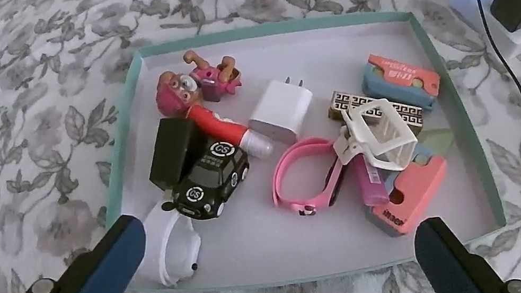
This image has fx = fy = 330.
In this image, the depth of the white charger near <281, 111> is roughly 25.5 centimeters.
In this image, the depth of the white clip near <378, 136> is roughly 23.1 centimeters.
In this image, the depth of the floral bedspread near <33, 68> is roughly 36.3 centimeters.
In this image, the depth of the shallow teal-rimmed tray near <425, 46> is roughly 29.1 centimeters.
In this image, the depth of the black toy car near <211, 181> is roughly 21.3 centimeters.
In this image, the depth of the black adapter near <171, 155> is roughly 22.9 centimeters.
